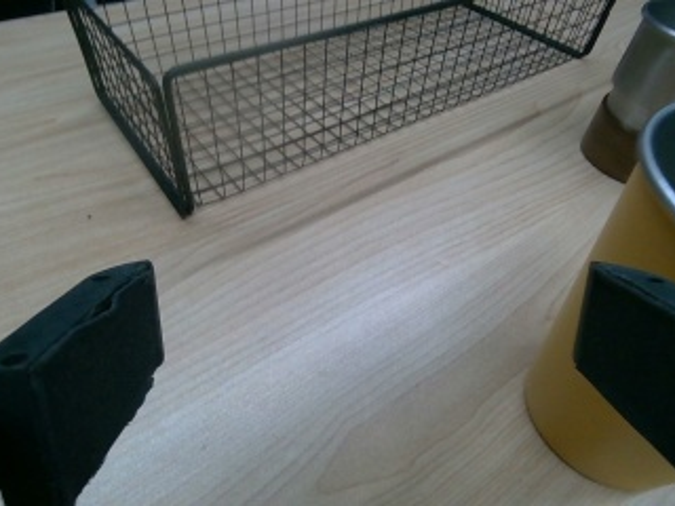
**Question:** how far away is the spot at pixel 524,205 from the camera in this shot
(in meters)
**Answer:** Estimated at 0.265 meters.

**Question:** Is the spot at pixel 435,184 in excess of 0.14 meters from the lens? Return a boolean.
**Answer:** true

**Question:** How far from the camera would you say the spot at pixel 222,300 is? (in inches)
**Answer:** It's 8.1 inches away.

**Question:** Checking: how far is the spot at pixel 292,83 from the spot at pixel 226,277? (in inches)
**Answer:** My estimate is 7.4 inches.

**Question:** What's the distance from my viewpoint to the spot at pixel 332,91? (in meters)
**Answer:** 0.334 meters from the camera.

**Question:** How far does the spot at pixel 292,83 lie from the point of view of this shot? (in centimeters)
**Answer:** Roughly 34.0 centimeters.

